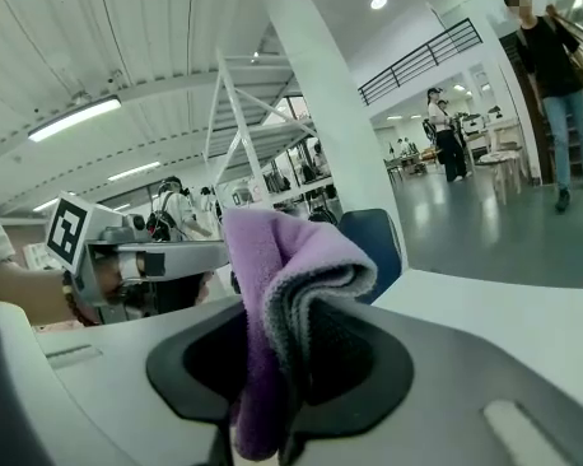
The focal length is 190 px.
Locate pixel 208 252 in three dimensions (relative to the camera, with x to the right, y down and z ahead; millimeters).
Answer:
(-77, 20, 170)

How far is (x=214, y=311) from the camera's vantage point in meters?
0.086

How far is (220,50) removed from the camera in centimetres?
76.8

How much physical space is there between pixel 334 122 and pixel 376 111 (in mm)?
5937

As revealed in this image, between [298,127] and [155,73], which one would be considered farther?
[155,73]

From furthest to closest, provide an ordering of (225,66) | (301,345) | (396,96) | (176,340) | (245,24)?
(396,96), (245,24), (225,66), (301,345), (176,340)

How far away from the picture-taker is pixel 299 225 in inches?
4.50

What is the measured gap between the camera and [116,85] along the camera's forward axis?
1.281 metres

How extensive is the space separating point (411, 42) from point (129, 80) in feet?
21.933

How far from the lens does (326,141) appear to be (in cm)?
101.2

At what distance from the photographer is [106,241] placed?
144mm

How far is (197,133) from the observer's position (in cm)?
331.6

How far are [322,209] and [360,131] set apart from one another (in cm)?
110.6

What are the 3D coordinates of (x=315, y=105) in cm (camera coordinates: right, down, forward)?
(14.5, -72.8, 95.0)

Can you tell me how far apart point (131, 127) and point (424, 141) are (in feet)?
22.800

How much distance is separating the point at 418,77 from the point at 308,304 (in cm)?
672.9

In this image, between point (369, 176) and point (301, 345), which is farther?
point (369, 176)

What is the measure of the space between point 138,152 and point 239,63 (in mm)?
3535

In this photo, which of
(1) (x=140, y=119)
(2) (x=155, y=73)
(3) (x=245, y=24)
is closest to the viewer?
(3) (x=245, y=24)

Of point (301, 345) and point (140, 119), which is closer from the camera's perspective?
point (301, 345)

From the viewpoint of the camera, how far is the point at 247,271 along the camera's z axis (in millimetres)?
101

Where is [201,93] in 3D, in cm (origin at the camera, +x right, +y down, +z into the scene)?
(-134.5, -204.7, 222.3)

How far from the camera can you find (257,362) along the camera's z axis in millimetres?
97
